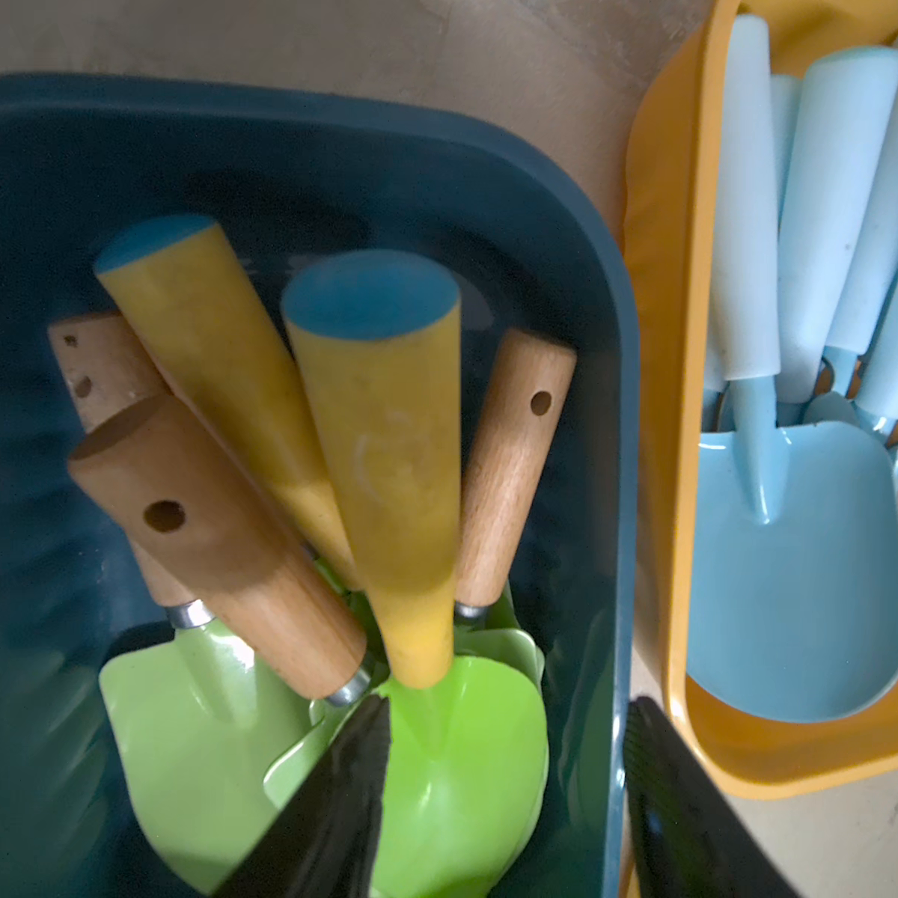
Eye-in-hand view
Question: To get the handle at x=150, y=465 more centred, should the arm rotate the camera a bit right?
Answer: no

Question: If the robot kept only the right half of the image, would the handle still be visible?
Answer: no

